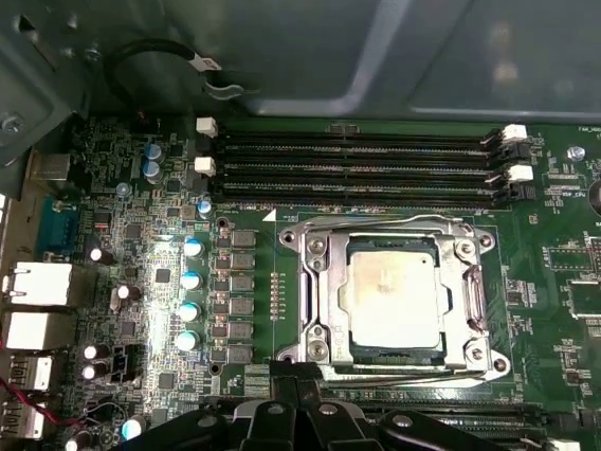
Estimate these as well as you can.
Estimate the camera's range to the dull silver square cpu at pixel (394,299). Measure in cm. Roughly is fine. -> 19 cm.
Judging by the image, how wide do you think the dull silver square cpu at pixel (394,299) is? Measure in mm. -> 43 mm.
